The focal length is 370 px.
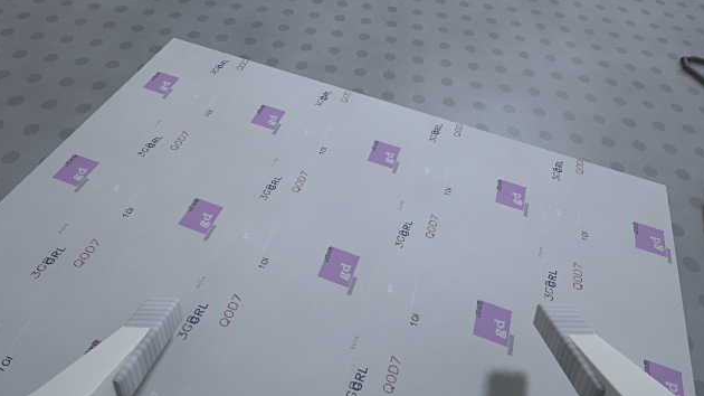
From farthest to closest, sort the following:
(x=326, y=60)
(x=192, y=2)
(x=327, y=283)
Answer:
(x=192, y=2) > (x=326, y=60) > (x=327, y=283)

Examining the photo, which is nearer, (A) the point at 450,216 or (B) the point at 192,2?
(A) the point at 450,216

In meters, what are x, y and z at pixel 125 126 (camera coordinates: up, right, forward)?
(0.030, -0.097, 0.158)

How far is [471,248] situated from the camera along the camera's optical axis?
13.8 cm

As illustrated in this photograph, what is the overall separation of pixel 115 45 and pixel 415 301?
0.216 metres

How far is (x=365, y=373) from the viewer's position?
113mm

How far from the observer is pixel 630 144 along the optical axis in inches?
7.73

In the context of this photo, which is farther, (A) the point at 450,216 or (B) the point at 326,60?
(B) the point at 326,60

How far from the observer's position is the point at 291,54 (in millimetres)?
217

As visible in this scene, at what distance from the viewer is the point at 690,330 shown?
0.473ft

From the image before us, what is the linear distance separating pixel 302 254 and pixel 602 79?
214 millimetres

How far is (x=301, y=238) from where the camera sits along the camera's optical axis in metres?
0.136

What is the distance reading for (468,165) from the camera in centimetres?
16.0

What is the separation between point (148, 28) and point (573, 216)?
0.814 feet

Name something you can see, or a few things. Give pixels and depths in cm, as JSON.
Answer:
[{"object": "book", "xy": [323, 246], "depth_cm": 13.5}]

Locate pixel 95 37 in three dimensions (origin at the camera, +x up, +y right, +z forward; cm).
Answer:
(9.2, -14.8, 21.4)

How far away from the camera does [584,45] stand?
24.2cm

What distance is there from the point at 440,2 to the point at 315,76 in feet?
0.386
